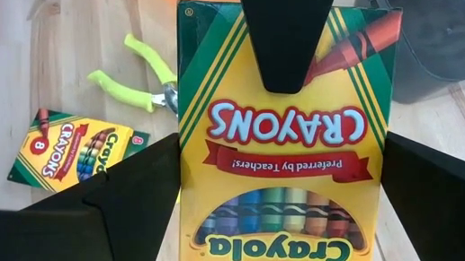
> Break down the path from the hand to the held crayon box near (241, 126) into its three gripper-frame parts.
16 millimeters to the left, 15 millimeters up, 13 millimeters back
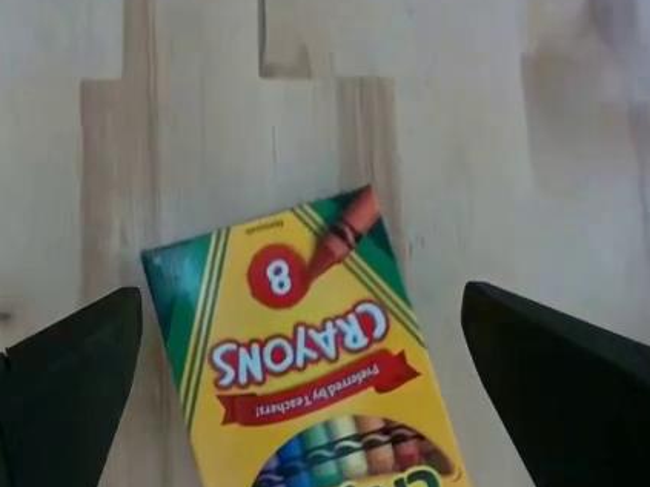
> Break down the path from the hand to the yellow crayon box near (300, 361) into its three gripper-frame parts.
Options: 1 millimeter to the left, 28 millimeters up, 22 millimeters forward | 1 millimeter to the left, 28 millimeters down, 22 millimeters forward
1 millimeter to the left, 28 millimeters down, 22 millimeters forward
